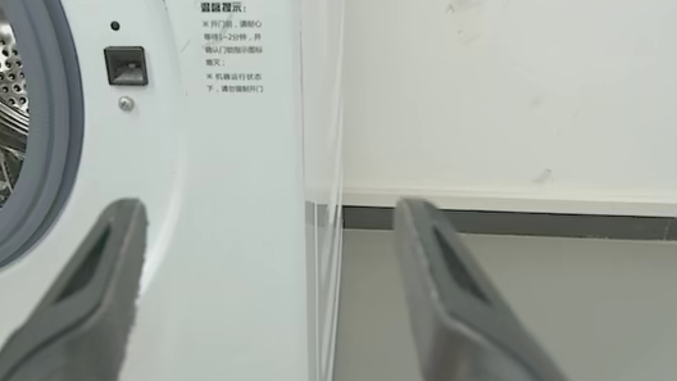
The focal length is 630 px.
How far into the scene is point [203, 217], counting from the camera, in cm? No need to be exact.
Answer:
I'd estimate 36 centimeters.
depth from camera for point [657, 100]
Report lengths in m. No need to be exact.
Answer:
0.93 meters, roughly.
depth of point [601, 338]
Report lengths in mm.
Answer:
It's about 865 millimeters away.
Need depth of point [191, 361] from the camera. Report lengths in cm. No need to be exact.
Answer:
I'd estimate 42 centimeters.
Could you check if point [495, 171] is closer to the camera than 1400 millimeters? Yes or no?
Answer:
Yes.
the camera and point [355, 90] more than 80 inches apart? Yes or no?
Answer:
No.
